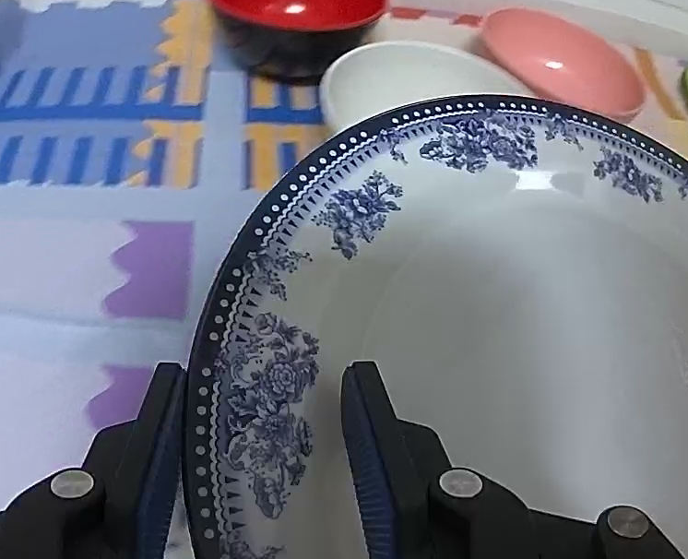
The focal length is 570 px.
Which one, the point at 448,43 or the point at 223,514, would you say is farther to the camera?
the point at 448,43

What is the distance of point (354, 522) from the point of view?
0.110 meters

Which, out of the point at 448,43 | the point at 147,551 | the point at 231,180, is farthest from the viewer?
the point at 448,43

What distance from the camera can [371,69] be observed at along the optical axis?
1.007 ft

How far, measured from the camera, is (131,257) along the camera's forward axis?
25.8 centimetres

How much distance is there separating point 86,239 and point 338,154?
6.61 inches

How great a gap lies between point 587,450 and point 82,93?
0.340 m

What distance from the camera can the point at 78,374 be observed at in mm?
218

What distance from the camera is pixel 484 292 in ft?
0.491

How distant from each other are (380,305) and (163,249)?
158mm

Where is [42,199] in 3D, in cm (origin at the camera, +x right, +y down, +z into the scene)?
(-15.9, -4.1, 26.9)

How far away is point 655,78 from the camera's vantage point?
45.5cm

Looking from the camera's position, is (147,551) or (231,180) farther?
(231,180)

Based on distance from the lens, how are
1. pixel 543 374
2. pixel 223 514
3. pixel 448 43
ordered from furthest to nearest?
pixel 448 43 → pixel 543 374 → pixel 223 514

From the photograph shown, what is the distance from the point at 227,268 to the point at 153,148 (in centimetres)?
20.8

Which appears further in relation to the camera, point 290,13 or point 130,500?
point 290,13

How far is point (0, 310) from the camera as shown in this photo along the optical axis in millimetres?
227

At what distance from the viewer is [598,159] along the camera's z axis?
17.3 cm

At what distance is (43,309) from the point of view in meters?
0.233

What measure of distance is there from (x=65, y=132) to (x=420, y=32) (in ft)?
0.894

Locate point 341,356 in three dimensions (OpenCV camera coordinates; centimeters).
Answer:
(0.0, 1.8, 12.9)

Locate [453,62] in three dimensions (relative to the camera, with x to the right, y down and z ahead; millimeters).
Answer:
(68, -128, 319)

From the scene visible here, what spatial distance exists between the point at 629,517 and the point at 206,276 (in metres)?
0.219
